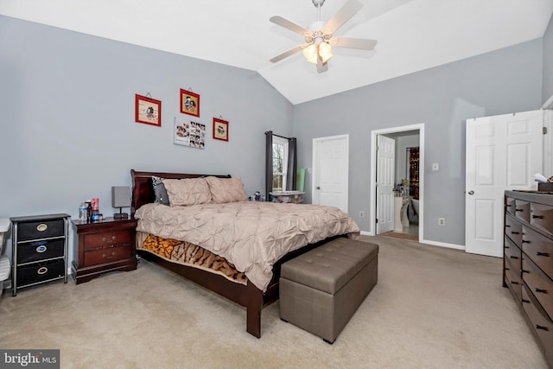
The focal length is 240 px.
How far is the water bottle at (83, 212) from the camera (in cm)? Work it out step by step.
Opposite edges: (83, 202), (82, 221)
Actual span ≈ 22.2 cm
Apparent span = √((83 − 82)² + (221 − 202)²) = 19 px
Distance = focal length × actual span ÷ apparent span = 240 × 22.2 ÷ 19 = 280.4 cm
